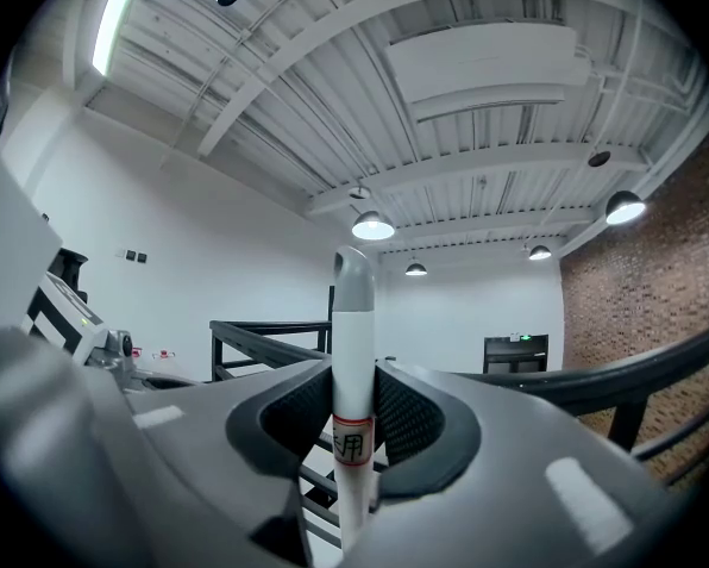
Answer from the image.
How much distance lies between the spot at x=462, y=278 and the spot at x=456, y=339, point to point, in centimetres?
174.6 centimetres
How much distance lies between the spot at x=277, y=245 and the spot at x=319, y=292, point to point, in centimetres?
115.3 centimetres
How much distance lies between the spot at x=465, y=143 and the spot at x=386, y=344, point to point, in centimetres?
525.4 centimetres
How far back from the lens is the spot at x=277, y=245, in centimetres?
251.9 centimetres
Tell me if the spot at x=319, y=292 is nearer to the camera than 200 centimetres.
Nope
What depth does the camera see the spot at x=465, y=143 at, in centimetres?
158.6 centimetres
